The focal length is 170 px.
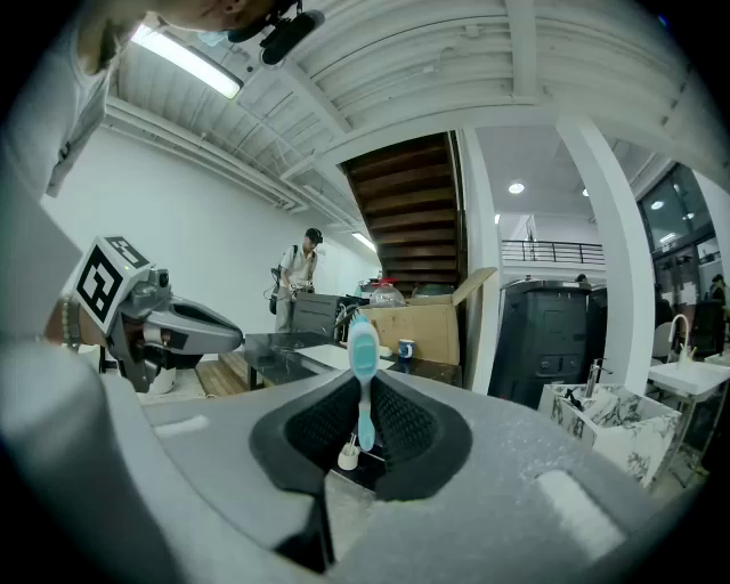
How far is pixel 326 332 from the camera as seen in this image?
1.294m

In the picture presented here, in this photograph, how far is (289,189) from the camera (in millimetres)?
2228

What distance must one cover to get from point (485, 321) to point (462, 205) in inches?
65.91

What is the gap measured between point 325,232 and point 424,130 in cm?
256.5

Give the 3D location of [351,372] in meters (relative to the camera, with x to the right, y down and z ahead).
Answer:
(-0.008, 0.051, 0.097)

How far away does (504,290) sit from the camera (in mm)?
965

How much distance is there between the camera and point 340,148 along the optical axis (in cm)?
146.1

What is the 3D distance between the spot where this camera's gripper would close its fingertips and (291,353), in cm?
69.7

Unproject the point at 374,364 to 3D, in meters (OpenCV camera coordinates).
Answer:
(0.005, 0.045, 0.095)

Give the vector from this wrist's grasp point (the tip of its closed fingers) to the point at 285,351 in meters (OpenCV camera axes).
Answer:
(-0.338, 0.227, 0.576)

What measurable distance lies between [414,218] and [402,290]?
134.1 centimetres

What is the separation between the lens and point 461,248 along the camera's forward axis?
211.2cm

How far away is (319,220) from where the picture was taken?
3.189 metres

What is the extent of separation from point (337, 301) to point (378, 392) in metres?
1.216

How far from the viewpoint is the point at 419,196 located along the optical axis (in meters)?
1.842

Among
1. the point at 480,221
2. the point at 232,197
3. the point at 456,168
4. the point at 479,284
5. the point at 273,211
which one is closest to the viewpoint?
the point at 479,284

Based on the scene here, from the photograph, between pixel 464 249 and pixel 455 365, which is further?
pixel 464 249

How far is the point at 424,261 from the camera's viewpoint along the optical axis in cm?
253.9

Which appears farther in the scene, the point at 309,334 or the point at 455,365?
the point at 309,334

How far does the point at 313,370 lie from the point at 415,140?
7.015ft

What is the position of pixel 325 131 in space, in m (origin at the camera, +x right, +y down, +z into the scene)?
(-0.426, -1.670, 1.453)

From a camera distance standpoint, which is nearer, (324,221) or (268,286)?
(268,286)

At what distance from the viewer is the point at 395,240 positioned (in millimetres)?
2397

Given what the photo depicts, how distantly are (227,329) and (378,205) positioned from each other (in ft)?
7.410

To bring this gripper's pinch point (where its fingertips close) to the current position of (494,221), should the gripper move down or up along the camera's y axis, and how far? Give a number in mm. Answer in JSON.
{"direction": "up", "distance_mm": 457}

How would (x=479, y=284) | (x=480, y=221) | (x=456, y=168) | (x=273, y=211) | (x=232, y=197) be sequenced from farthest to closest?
(x=273, y=211)
(x=232, y=197)
(x=456, y=168)
(x=480, y=221)
(x=479, y=284)

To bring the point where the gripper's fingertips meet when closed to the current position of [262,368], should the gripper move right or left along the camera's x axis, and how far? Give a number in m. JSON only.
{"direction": "left", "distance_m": 0.469}
